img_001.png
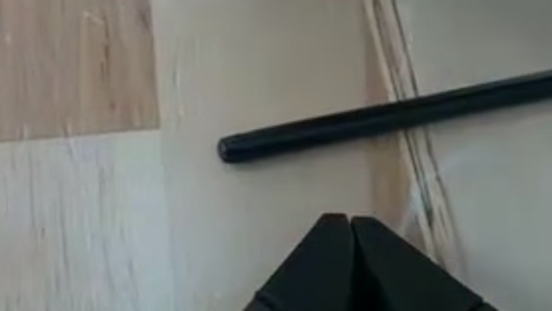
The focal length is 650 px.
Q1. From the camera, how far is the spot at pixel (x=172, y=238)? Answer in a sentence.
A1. From the lens, the spot at pixel (x=172, y=238) is about 11.0 cm away.

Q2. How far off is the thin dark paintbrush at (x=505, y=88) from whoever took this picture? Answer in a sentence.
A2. From the lens, the thin dark paintbrush at (x=505, y=88) is about 12.8 cm away.

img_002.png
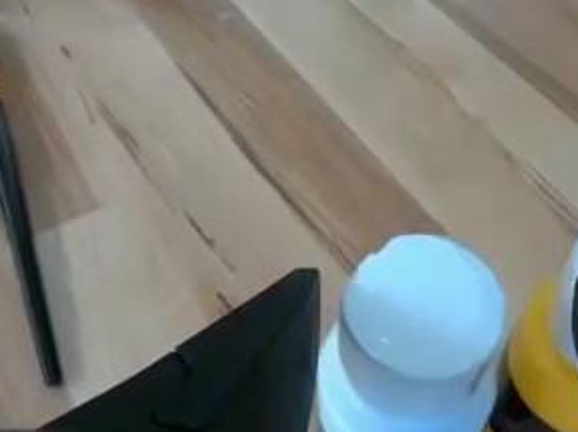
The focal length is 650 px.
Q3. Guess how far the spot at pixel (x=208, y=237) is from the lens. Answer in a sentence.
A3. The distance between the lens and the spot at pixel (x=208, y=237) is 23.7 cm.

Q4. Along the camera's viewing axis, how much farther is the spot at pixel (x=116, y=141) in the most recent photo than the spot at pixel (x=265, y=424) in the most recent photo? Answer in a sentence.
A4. The offset in depth of the spot at pixel (x=116, y=141) in the most recent photo relative to the spot at pixel (x=265, y=424) in the most recent photo is 19.5 cm.

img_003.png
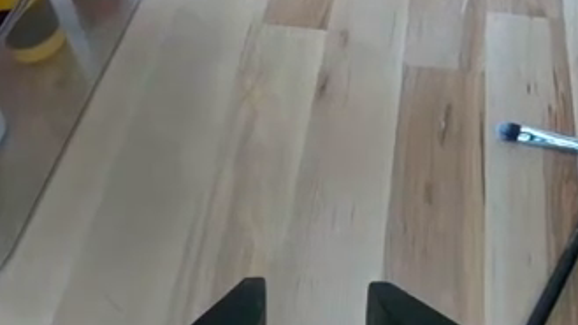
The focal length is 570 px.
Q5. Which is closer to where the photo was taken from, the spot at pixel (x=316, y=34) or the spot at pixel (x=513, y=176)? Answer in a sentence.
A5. Checking the spot at pixel (x=316, y=34) against the spot at pixel (x=513, y=176), the one with less depth is the spot at pixel (x=513, y=176).

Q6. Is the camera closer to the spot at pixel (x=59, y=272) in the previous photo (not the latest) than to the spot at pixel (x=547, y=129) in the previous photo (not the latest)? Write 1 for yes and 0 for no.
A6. 1

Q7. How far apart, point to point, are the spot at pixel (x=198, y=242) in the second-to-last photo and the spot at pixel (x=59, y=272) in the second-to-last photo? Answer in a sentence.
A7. Going straight from the spot at pixel (x=198, y=242) in the second-to-last photo to the spot at pixel (x=59, y=272) in the second-to-last photo covers 4.5 cm.

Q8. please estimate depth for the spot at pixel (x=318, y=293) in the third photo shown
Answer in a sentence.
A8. The depth of the spot at pixel (x=318, y=293) in the third photo shown is 23.9 cm.

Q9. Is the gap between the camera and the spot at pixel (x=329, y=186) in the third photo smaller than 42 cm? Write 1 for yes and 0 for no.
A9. 1

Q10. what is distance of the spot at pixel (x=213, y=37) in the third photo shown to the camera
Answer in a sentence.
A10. From where the picture was taken, the spot at pixel (x=213, y=37) in the third photo shown is about 32.9 cm away.

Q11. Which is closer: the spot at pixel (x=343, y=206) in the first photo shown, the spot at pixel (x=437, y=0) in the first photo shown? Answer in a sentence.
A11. Between the spot at pixel (x=343, y=206) in the first photo shown and the spot at pixel (x=437, y=0) in the first photo shown, the one more in the foreground is the spot at pixel (x=343, y=206) in the first photo shown.

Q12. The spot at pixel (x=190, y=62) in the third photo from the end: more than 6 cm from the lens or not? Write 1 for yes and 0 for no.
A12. 1

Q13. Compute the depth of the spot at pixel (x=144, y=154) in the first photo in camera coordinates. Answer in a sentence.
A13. The spot at pixel (x=144, y=154) in the first photo has a depth from the camera of 11.5 cm.

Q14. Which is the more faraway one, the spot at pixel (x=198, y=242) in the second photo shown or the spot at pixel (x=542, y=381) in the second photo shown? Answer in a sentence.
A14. Between the spot at pixel (x=198, y=242) in the second photo shown and the spot at pixel (x=542, y=381) in the second photo shown, the one lying at greater depth is the spot at pixel (x=198, y=242) in the second photo shown.

